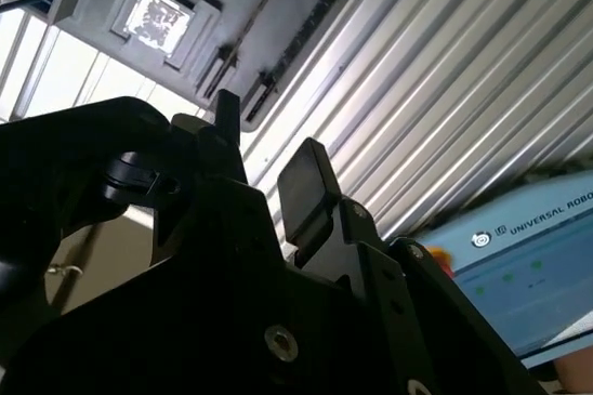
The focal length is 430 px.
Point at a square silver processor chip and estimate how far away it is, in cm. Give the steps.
Position in the image: (158, 21)
Edge pixels: (134, 8), (183, 33)
Size in pixels = √((183 - 134)² + (33 - 8)²) = 55 px
Real size ≈ 3.7 cm
Distance from the camera = focal length × real size / size in pixels = 430 × 3.7 / 55 = 28.9 cm
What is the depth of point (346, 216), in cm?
11.3
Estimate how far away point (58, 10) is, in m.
0.267
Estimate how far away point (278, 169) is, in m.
0.374
